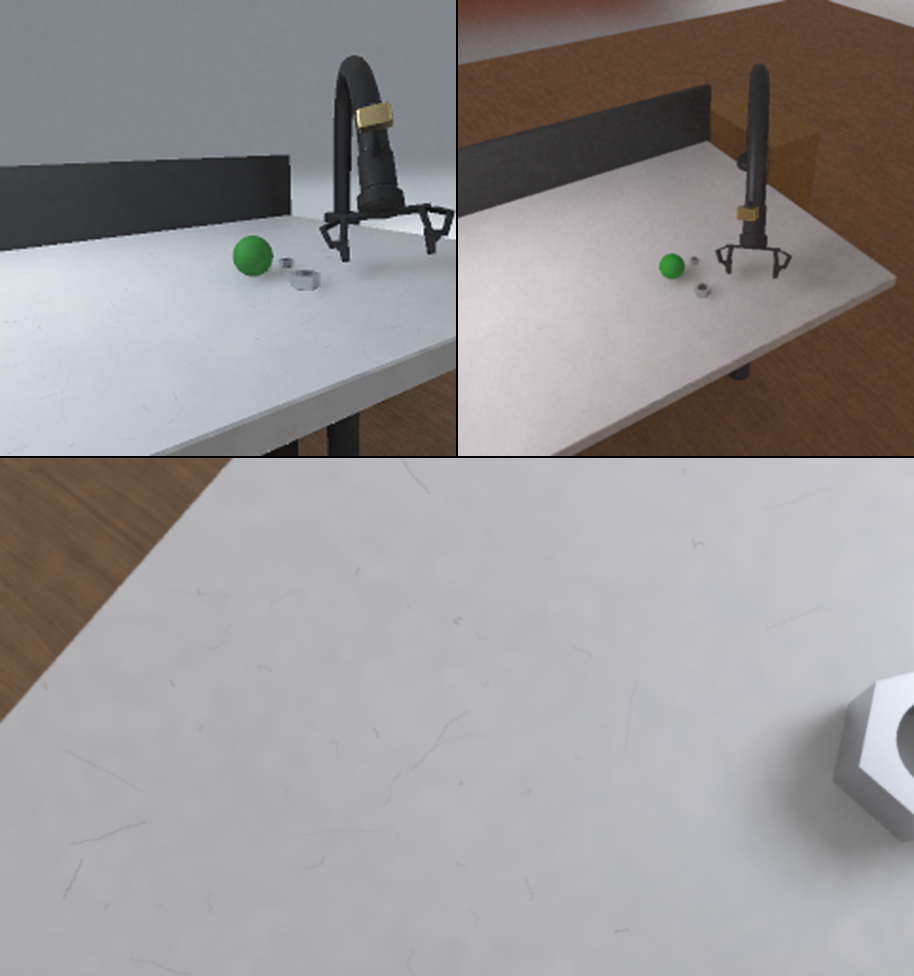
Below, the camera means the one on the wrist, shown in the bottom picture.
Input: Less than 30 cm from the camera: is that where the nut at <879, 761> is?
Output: Yes
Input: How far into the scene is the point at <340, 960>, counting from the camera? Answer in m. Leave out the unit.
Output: 0.183
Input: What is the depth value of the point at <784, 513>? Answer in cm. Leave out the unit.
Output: 19.7
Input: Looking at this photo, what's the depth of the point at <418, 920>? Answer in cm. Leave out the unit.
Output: 18.3
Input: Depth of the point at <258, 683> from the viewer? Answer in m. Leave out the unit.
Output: 0.202
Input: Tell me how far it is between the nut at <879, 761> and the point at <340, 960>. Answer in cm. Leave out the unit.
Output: 12.2
